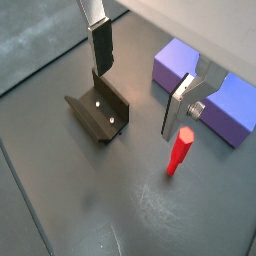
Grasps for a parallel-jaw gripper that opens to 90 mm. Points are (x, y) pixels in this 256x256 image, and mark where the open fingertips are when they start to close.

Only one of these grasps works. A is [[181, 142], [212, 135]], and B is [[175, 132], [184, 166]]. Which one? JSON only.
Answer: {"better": "B", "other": "finger_hits_object"}

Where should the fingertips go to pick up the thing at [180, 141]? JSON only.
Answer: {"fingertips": [[168, 139], [193, 158]]}

